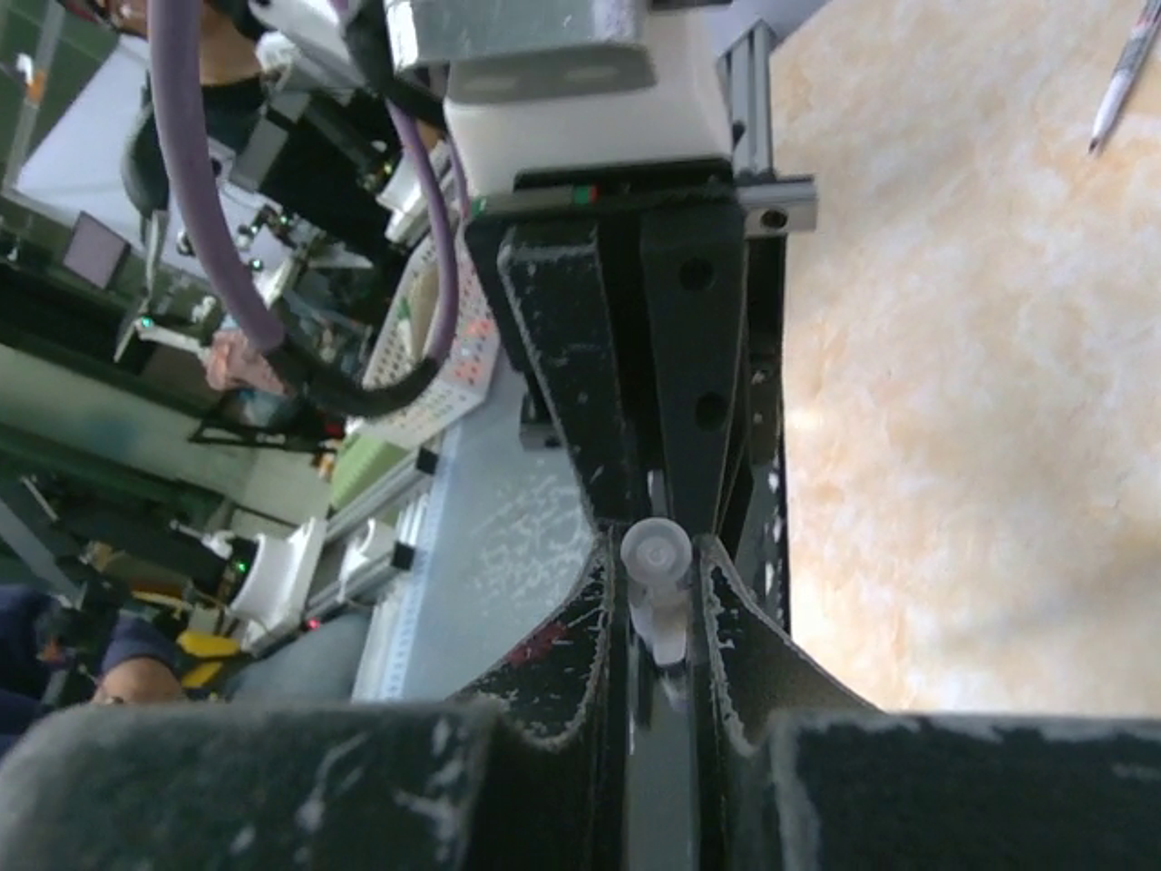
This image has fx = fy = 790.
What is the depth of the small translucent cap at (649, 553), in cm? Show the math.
True span ≈ 1.1 cm
Endpoints: (623, 553), (692, 553)
Span in pixels = 692 - 623 = 69 px
Depth = focal length * true span / span in pixels = 790 * 1.1 / 69 = 12.6 cm
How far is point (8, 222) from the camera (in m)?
3.612
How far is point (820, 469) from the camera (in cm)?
44.8
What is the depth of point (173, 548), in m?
0.983
